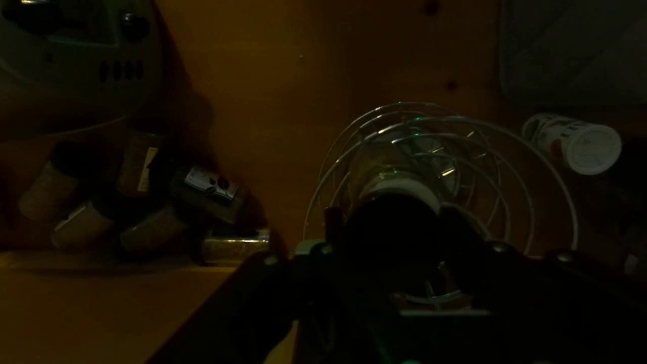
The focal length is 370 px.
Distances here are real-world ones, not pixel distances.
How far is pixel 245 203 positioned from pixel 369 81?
19.8 cm

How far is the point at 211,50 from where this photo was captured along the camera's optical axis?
1.254 feet

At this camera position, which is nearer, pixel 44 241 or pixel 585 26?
pixel 585 26

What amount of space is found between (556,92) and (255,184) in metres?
0.329

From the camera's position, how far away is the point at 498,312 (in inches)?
3.58

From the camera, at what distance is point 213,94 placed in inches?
15.61

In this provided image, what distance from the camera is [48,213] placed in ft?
1.365

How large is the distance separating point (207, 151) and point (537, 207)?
37.5cm

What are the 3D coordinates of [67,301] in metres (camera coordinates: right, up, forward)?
(-0.258, -0.117, 0.371)

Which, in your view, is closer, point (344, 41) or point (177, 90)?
point (344, 41)

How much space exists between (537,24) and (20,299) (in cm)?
57.5

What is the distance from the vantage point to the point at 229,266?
0.425 metres

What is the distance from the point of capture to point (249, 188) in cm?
42.9

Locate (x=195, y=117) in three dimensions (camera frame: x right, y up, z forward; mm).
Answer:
(-142, 72, 406)

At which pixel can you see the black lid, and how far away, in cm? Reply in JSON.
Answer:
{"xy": [397, 218], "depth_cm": 16.6}

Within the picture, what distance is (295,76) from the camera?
15.18 inches

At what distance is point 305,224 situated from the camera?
1.309 ft

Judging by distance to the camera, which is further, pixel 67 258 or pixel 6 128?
pixel 67 258
